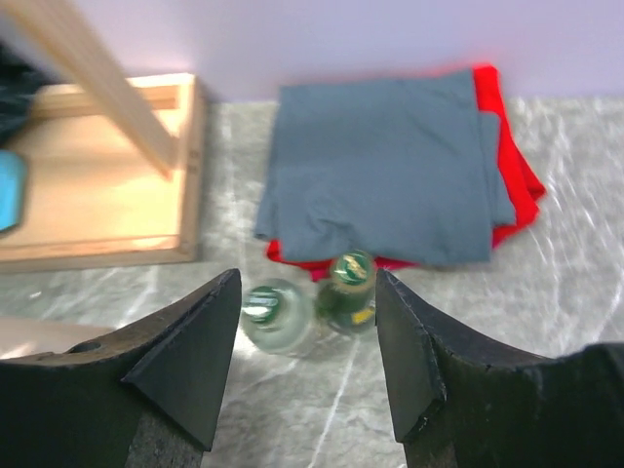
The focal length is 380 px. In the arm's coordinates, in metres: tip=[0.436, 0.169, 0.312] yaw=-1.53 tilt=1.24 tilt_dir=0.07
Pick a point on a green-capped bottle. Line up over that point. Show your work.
Green-capped bottle: pixel (278, 321)
Where the gripper would land: (336, 343)
Gap right in the picture ~ -0.038 m
Gap up in the picture ~ 0.004 m
Picture right, in the arm's axes = (cos(yaw), sin(yaw)) = (cos(-1.53), sin(-1.53)) = (0.041, -0.999)
Picture up, in the arm's axes = (-sin(yaw), cos(yaw)) = (0.999, 0.041)
Move = gap right * picture right + gap up * picture up = -0.038 * (0.041, -0.999) + 0.004 * (0.999, 0.041) = (0.002, 0.038) m
Target = tip + move = (0.436, 0.169) + (0.002, 0.038) = (0.438, 0.207) m
Distance to move = sqrt(0.002**2 + 0.038**2) = 0.038 m
Lined up before moving (within 0.02 m)? 0.038 >= 0.02, so no
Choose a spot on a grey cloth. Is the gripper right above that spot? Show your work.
Grey cloth: pixel (382, 165)
Where the gripper would land: (336, 343)
Gap right in the picture ~ 0.055 m
Gap up in the picture ~ 0.186 m
Picture right, in the arm's axes = (cos(yaw), sin(yaw)) = (cos(-1.53), sin(-1.53)) = (0.041, -0.999)
Picture up, in the arm's axes = (-sin(yaw), cos(yaw)) = (0.999, 0.041)
Move = gap right * picture right + gap up * picture up = 0.055 * (0.041, -0.999) + 0.186 * (0.999, 0.041) = (0.188, -0.047) m
Target = tip + move = (0.436, 0.169) + (0.188, -0.047) = (0.624, 0.122) m
Distance to move = sqrt(0.188**2 + (-0.047)**2) = 0.194 m
Lined up (within 0.02 m)? 0.194 >= 0.02, so no
